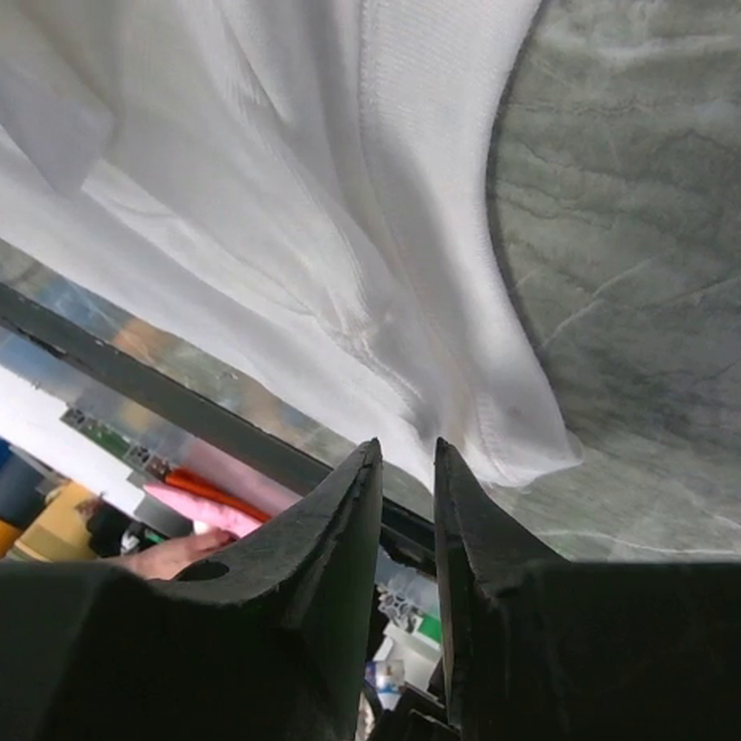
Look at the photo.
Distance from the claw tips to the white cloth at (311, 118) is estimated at 0.082 meters.
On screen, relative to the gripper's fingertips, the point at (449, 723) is lower.
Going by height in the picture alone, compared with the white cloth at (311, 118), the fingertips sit lower.
